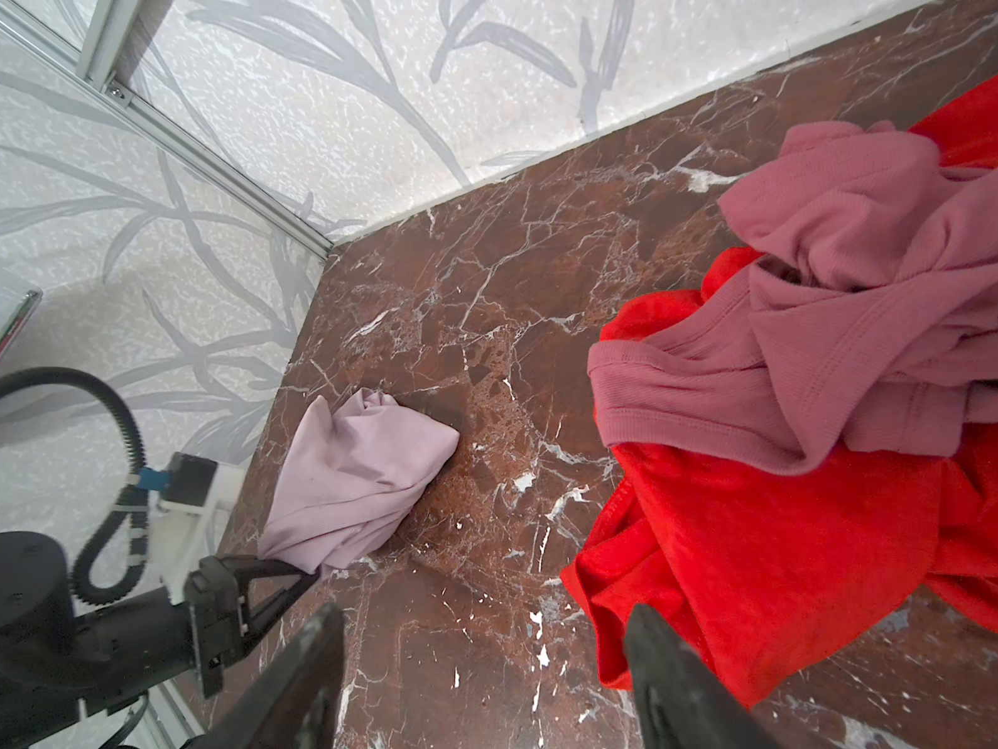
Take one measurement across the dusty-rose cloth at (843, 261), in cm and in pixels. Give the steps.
Real size ≈ 17.1 cm
Opposite edges: (843, 122), (843, 438)
Size in the image = 438 - 122 = 316 px
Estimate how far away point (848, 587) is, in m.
0.187
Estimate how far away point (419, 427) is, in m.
0.444
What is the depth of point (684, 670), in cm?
7.1
